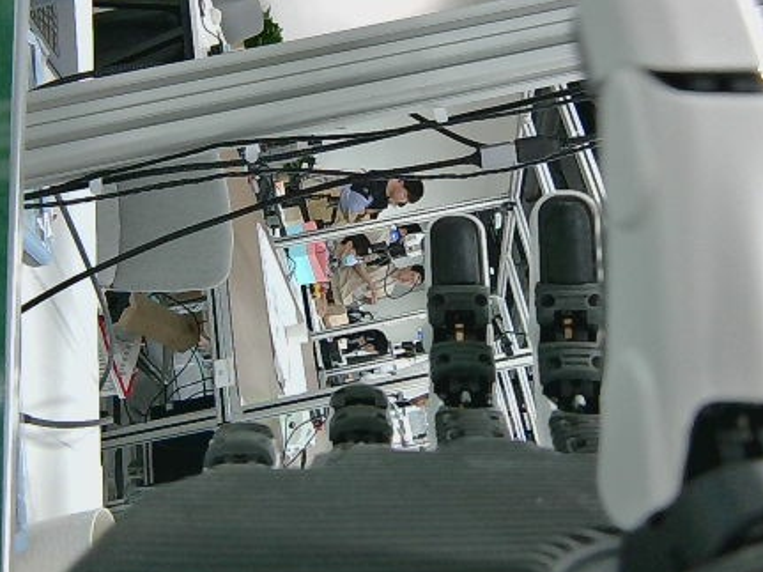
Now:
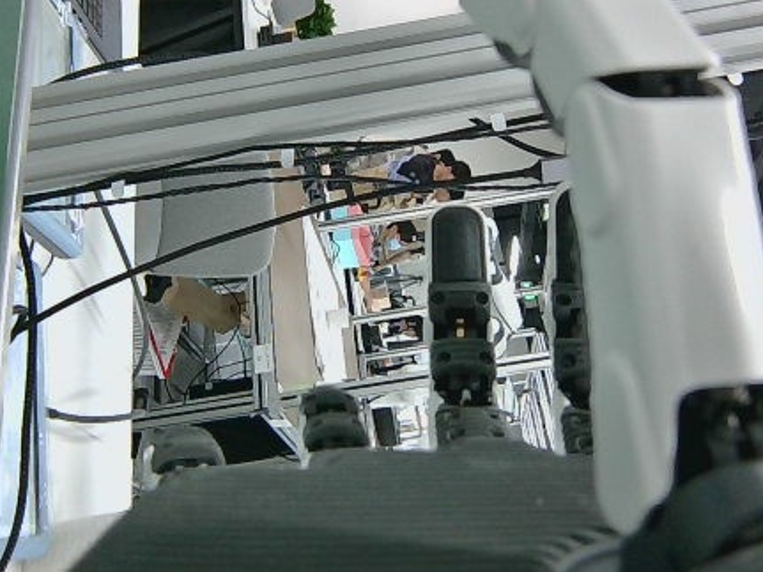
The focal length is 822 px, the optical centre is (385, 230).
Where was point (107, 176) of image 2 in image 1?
[86, 174]
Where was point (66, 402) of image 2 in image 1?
[37, 409]
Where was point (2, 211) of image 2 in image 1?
[14, 190]
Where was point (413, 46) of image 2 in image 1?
[366, 47]
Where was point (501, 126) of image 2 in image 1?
[449, 117]
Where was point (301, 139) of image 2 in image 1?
[267, 133]
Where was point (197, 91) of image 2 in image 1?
[169, 93]
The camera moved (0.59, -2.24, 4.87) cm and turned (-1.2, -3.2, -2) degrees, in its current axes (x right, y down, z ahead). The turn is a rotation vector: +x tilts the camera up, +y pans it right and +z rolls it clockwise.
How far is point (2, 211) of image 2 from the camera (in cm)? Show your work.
Match in image 1: (14, 190)
Lens distortion: small
Without the rotation = (14, 190) rotated by (1.2, 3.2, 2) degrees = (69, 162)
Shift in x = 69 - 2 = 67 px
Pixels from centre = 69 - 385 = -316 px
Depth = (focal length · move right - pixels from centre · move ahead) / shift = (822 · 0.59 - (-316) · 4.87) / 67 = (484.98 - (-1538.92)) / 67 = 2023.9 / 67 = 30.2 cm
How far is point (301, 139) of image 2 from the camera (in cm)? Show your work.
Match in image 1: (267, 133)
Lens distortion: small
Without the rotation = (267, 133) rotated by (1.2, 3.2, 2) degrees = (317, 113)
Shift in y = 113 - 139 = -26 px
Pixels from centre = 113 - 230 = -117 px
Depth = (focal length · move down - pixels from centre · move ahead) / shift = (822 · (-2.24) - (-117) · 4.87) / (-26) = (-1841.28 - (-569.79)) / (-26) = -1271.49 / (-26) = 48.9 cm
